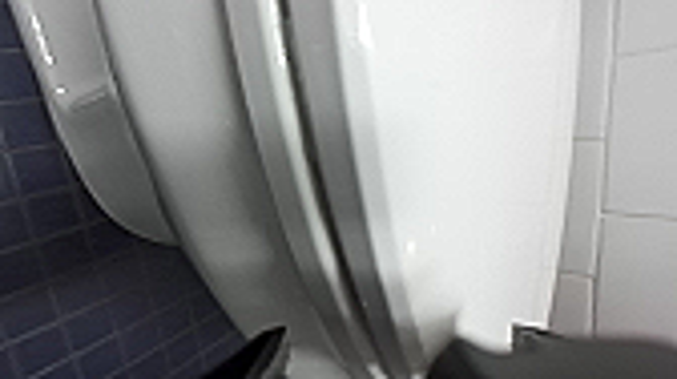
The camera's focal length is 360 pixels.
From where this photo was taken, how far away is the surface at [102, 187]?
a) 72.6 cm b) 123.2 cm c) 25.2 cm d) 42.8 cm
d) 42.8 cm
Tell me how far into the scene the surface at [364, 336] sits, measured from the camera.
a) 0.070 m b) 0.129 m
b) 0.129 m
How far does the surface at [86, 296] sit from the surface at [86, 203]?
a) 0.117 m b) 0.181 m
a) 0.117 m
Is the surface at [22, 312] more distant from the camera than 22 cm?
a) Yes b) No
a) Yes
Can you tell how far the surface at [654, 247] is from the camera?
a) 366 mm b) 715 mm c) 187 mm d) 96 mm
a) 366 mm
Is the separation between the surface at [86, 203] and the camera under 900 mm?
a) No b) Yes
b) Yes
